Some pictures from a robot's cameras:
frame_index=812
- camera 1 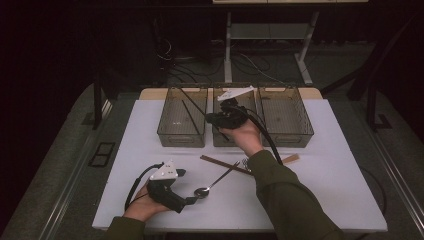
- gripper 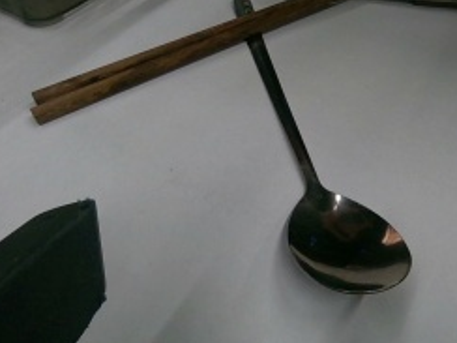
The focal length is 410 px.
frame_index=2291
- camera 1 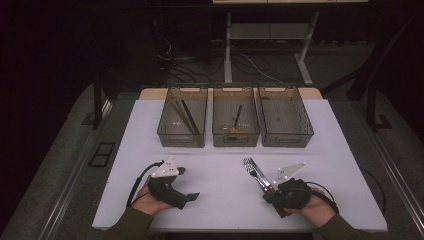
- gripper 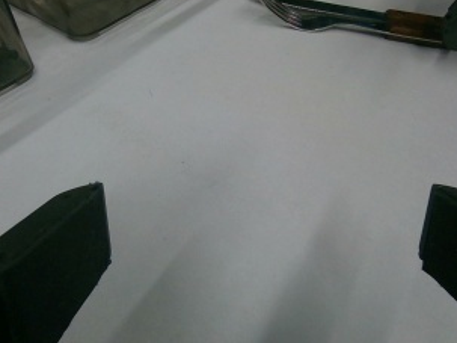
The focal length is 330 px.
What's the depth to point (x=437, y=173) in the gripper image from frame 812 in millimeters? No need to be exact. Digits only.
161

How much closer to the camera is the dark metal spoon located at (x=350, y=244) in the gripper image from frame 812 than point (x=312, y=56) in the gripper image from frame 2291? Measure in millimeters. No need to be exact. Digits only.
91

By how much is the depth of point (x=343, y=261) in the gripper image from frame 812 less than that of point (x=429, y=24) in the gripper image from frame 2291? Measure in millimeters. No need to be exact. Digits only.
122

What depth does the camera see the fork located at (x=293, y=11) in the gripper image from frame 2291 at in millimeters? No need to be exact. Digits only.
234

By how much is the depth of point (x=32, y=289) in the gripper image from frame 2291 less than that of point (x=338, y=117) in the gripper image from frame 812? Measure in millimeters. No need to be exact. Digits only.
117

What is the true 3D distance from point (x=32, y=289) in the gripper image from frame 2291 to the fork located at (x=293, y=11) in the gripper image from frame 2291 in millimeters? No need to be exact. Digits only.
236

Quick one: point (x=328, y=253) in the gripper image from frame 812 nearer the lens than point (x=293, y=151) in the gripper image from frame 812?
Yep.

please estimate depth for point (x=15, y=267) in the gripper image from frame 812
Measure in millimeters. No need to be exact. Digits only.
64

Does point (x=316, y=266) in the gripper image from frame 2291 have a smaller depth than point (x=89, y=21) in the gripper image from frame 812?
Yep.

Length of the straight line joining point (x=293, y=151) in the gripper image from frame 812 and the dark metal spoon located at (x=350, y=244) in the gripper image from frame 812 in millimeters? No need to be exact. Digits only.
53

